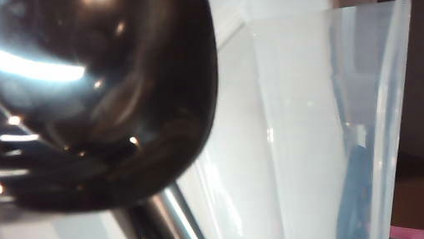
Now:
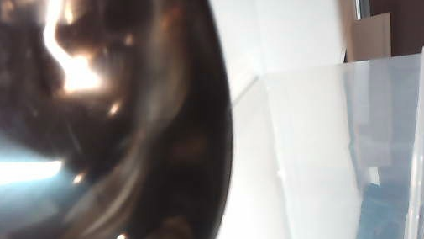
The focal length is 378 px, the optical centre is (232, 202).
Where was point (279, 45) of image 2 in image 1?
out of view
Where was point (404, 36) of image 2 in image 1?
out of view
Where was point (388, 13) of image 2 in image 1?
out of view
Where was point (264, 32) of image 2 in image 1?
out of view
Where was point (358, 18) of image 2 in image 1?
out of view
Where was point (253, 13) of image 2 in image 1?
out of view
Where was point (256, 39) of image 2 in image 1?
out of view
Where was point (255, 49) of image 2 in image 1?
out of view
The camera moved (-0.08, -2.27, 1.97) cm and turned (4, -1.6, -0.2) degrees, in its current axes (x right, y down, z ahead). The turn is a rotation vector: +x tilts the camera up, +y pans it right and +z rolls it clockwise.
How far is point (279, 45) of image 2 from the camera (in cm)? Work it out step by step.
Same point in image 1: out of view, so can't triangulate
Estimated depth ≈ 30.9 cm
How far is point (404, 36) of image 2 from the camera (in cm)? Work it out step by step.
Same point in image 1: out of view, so can't triangulate
Estimated depth ≈ 58.3 cm
